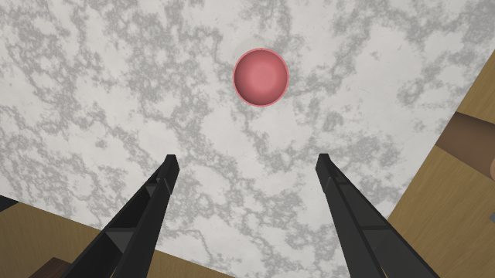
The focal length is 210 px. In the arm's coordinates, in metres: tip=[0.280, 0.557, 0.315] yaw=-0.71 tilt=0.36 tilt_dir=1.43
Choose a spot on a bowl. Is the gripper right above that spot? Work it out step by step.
Bowl: pixel (261, 77)
Spot straight below the gripper: (274, 98)
Gap right in the picture ≈ -0.028 m
Gap up in the picture ≈ 0.034 m
Picture right, in the arm's axes = (cos(yaw), sin(yaw)) = (cos(-0.71), sin(-0.71)) = (0.758, -0.652)
Picture up, in the arm's axes = (-sin(yaw), cos(yaw)) = (0.652, 0.758)
Move = gap right · picture right + gap up · picture up = -0.028 · (0.758, -0.652) + 0.034 · (0.652, 0.758) = (0.001, 0.044) m
Target = tip + move = (0.280, 0.557) + (0.001, 0.044) = (0.281, 0.601) m
Distance to move = √(0.001² + 0.044²) = 0.044 m
Lined up (within 0.02 m)? 0.044 ≥ 0.02, so no
